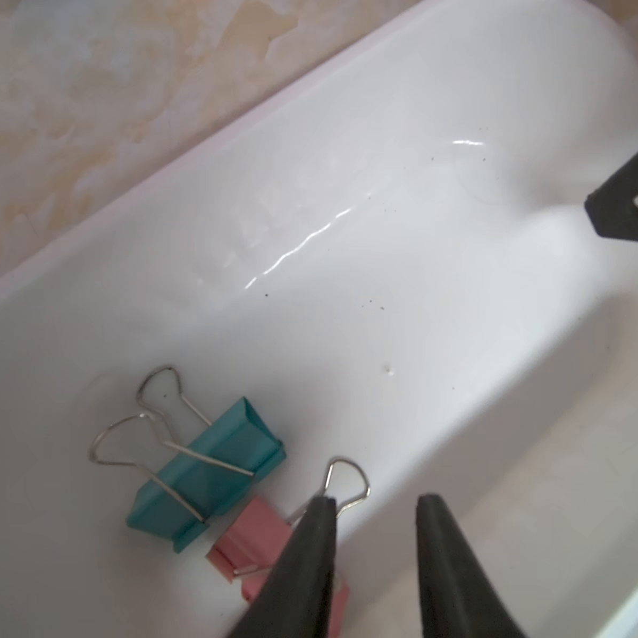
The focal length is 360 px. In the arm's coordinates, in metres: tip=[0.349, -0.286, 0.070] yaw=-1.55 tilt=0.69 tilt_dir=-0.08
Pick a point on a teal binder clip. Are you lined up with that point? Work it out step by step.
Teal binder clip: at (234, 455)
Where the gripper would land if lowered vertically: (361, 475)
Gap right in the image ≈ -0.050 m
Gap up in the image ≈ 0.010 m
Image right, in the arm's axes = (cos(yaw), sin(yaw)) = (cos(-1.55), sin(-1.55)) = (0.021, -1.000)
Image up, in the arm's axes = (-sin(yaw), cos(yaw)) = (1.000, 0.021)
Move = gap right · image right + gap up · image up = -0.050 · (0.021, -1.000) + 0.010 · (1.000, 0.021) = (0.009, 0.050) m
Goal = tip + move = (0.349, -0.286) + (0.009, 0.050) = (0.358, -0.236) m
Length of the move = √(0.009² + 0.050²) = 0.051 m
Lined up (within 0.02 m)? 0.051 ≥ 0.02, so no
